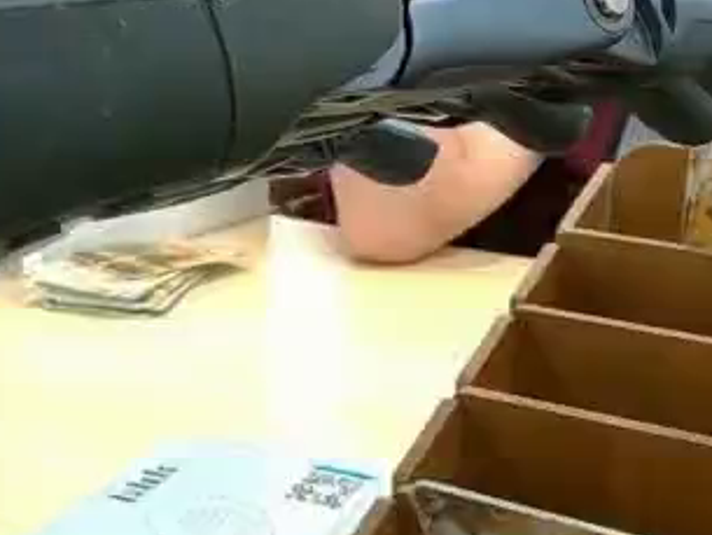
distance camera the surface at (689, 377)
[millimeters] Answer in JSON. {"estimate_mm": 201}
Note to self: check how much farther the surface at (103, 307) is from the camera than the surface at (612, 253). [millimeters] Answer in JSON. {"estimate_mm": 372}
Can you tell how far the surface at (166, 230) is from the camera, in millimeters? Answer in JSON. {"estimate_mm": 714}
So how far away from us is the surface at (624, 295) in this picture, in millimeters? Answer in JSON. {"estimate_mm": 234}
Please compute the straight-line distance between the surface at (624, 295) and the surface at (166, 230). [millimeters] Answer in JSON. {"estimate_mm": 515}
